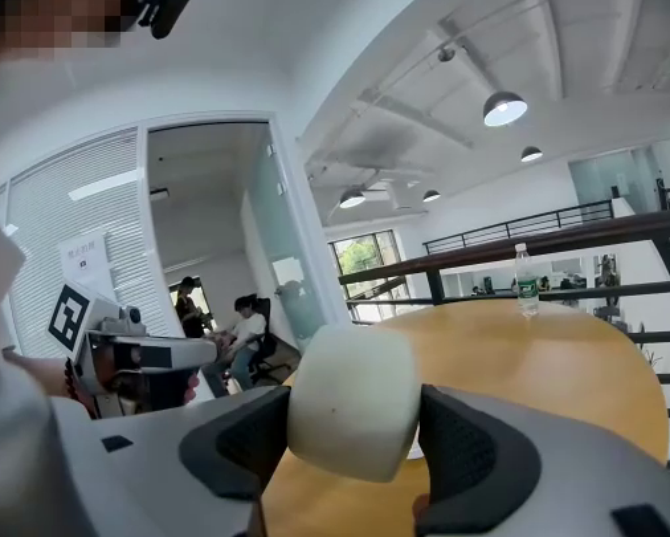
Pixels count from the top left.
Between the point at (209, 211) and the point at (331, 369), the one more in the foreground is the point at (331, 369).
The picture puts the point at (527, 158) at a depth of 3.08m.
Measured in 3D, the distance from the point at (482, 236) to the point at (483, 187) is 1.47m.
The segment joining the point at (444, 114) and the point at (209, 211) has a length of 5.22m.
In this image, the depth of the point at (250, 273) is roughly 4.01m.
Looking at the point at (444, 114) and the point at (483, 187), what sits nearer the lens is the point at (444, 114).
